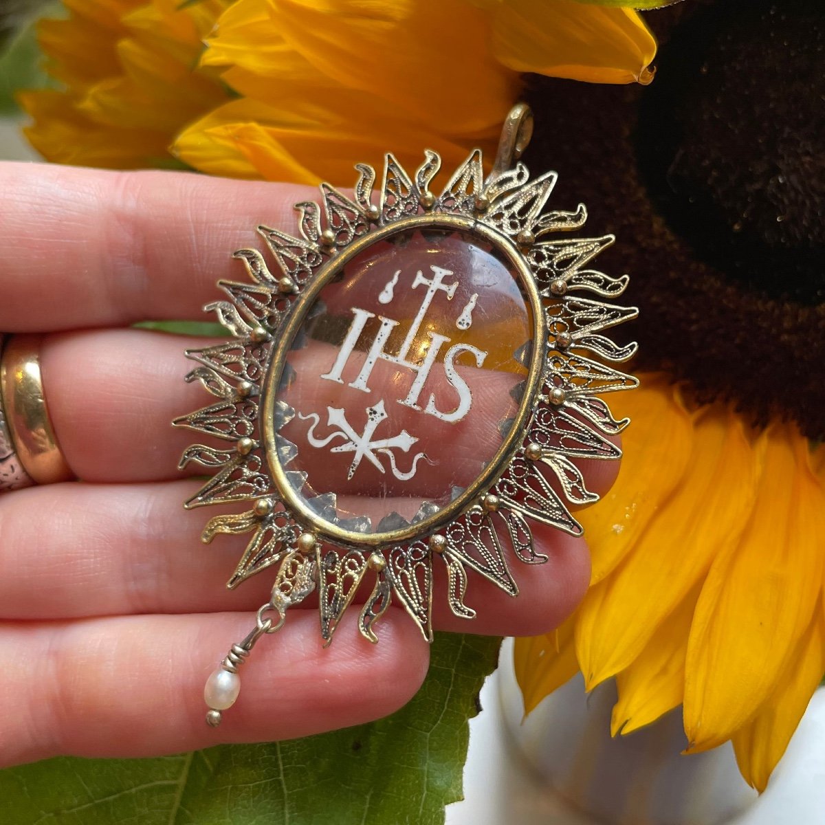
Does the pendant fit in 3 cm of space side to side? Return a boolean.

False

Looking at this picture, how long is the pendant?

6.8 cm

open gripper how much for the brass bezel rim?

2.8 cm

